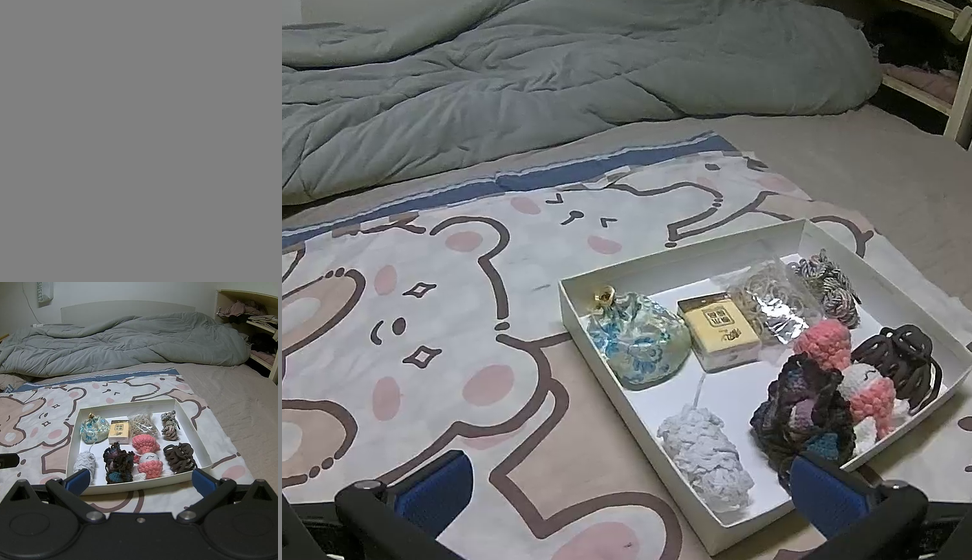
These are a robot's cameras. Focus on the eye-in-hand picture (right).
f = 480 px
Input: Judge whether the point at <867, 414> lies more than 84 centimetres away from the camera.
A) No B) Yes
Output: A
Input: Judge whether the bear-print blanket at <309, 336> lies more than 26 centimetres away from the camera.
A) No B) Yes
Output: B
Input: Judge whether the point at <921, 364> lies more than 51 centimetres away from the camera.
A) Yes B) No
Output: B
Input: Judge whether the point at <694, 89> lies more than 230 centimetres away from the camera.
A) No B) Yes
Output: A
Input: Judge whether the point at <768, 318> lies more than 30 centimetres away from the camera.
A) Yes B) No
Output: A
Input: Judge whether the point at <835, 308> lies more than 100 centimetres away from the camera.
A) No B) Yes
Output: A
